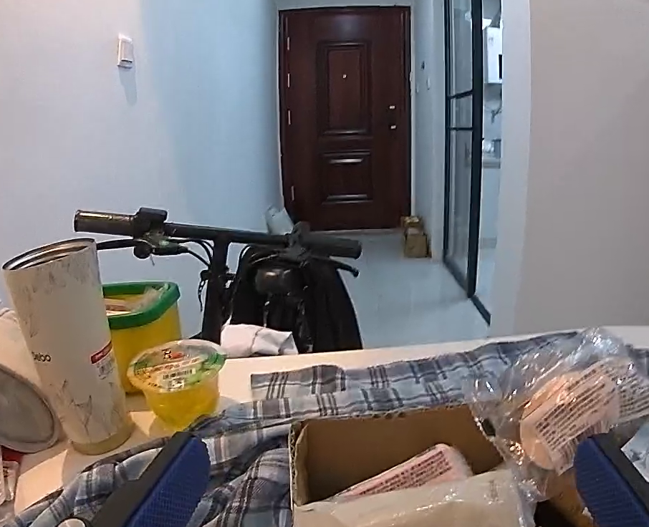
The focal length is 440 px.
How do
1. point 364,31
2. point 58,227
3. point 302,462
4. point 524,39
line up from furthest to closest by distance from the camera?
point 364,31, point 524,39, point 58,227, point 302,462

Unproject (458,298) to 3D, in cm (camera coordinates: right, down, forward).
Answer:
(81.0, 21.0, 257.4)

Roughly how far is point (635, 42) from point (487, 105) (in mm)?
1083

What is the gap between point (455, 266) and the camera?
9.398ft

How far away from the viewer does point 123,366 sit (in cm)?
37.2

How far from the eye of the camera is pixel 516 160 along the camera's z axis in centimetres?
148.2

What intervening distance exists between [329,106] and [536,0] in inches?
111.20

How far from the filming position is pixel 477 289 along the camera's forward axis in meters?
2.548

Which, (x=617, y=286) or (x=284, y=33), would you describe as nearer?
(x=617, y=286)

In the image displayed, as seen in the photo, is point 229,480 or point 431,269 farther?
point 431,269

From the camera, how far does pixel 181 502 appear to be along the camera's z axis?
92mm

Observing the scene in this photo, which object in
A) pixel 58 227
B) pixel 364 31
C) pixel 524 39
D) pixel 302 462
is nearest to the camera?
pixel 302 462

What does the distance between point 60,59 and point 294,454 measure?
1.045m

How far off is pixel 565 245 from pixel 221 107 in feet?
5.744

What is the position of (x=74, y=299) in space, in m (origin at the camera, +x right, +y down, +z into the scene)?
(-0.187, 0.021, 0.288)

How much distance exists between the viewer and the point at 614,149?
1305 millimetres

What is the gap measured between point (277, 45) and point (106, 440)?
4.050 m

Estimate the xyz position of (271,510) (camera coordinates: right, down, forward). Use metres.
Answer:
(-0.036, 0.147, 0.235)

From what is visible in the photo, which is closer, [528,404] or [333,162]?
[528,404]

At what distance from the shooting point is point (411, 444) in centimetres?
20.4

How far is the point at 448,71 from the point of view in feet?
9.302

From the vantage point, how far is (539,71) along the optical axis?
1270 mm

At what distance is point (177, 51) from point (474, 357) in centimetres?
161.1
